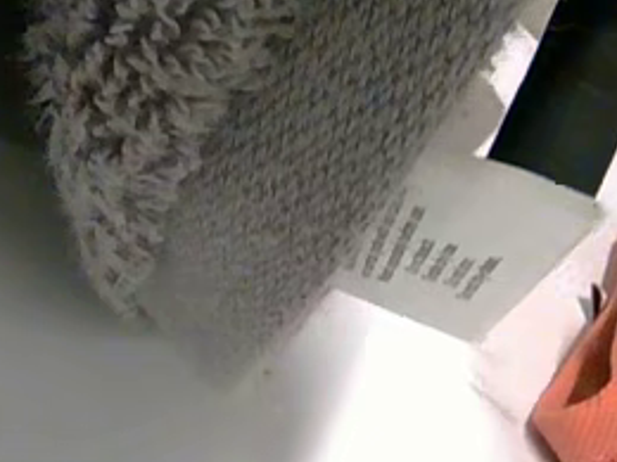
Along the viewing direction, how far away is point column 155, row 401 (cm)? approximately 16.6 cm
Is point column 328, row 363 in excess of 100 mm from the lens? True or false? true
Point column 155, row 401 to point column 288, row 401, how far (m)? approximately 0.035 m
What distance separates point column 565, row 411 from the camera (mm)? approximately 241 mm
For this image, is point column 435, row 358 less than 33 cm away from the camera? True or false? true
